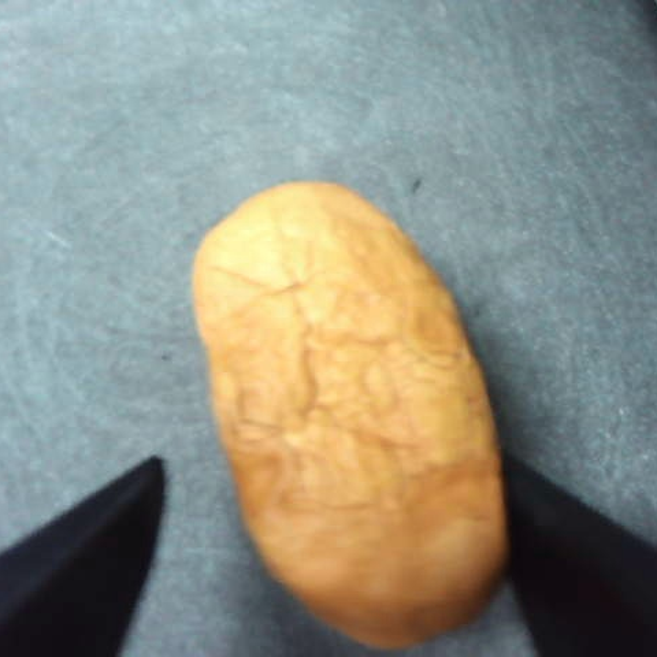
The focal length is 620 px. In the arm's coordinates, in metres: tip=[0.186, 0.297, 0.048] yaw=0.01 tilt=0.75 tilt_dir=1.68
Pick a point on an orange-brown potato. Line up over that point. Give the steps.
Orange-brown potato: pixel (349, 411)
Spot straight below the gripper: (330, 474)
Gap right in the image ≈ 0.005 m
Gap up in the image ≈ 0.008 m
Image right, in the arm's axes = (cos(yaw), sin(yaw)) = (cos(0.01), sin(0.01)) = (1.000, 0.010)
Image up, in the arm's axes = (-sin(yaw), cos(yaw)) = (-0.010, 1.000)
Move = gap right * image right + gap up * image up = 0.005 * (1.000, 0.010) + 0.008 * (-0.010, 1.000) = (0.005, 0.008) m
Target = tip + move = (0.186, 0.297) + (0.005, 0.008) = (0.191, 0.305) m
Length of the move = sqrt(0.005^2 + 0.008^2) = 0.009 m
Lined up to begin with (within 0.02 m)? 0.009 < 0.02, so yes
